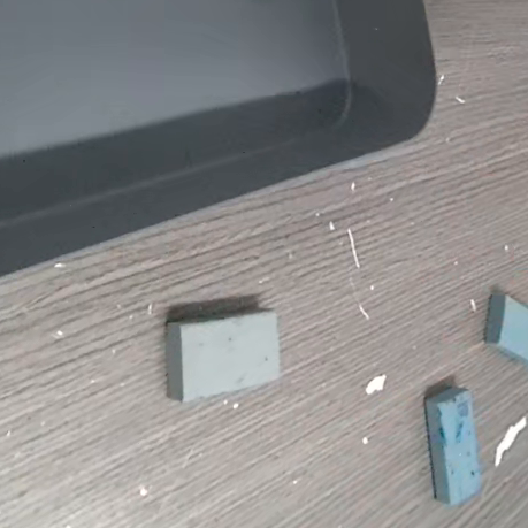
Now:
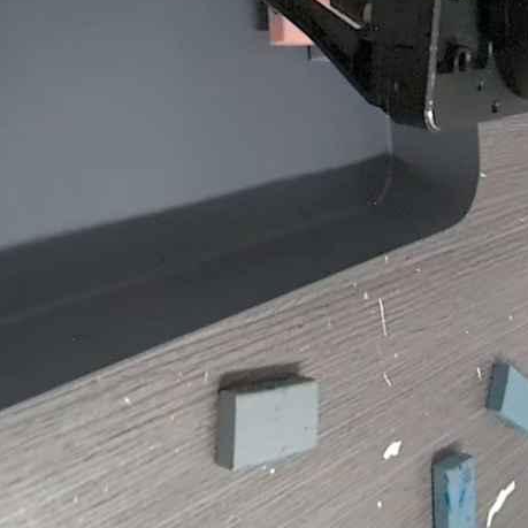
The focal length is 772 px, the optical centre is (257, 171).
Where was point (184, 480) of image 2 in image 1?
[133, 414]
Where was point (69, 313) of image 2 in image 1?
out of view
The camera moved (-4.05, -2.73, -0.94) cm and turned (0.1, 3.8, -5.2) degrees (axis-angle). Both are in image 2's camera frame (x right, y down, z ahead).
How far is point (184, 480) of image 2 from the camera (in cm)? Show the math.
Same point in image 1: (133, 414)
Lens distortion: small, but non-square pixels can throw off triangulation
Depth ≈ 26.5 cm
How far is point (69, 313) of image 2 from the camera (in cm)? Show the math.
Same point in image 1: out of view, so can't triangulate
Depth ≈ 22.3 cm
